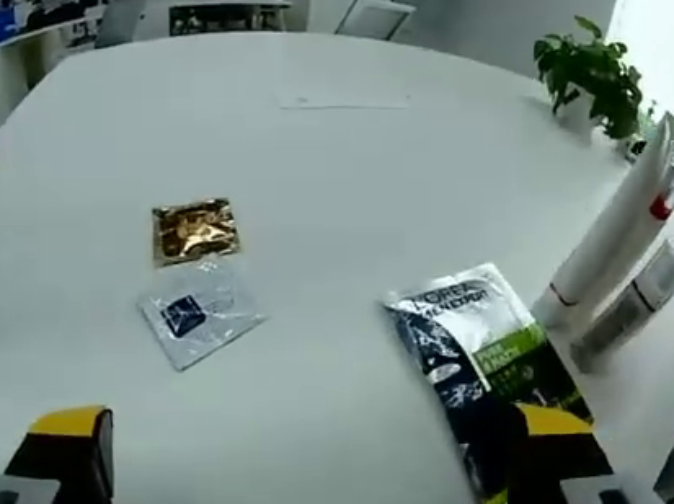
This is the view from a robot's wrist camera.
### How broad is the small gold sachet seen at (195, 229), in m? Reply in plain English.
The real width of the small gold sachet seen at (195, 229) is roughly 0.065 metres.

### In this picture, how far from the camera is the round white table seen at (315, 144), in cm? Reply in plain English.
In camera coordinates, the round white table seen at (315, 144) has a depth of 37.0 centimetres.

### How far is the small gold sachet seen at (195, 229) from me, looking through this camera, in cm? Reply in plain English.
The distance from the camera to the small gold sachet seen at (195, 229) is 25.6 centimetres.

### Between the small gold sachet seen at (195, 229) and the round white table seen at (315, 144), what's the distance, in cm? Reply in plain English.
The round white table seen at (315, 144) lies at a distance from the small gold sachet seen at (195, 229) of about 18.2 centimetres.

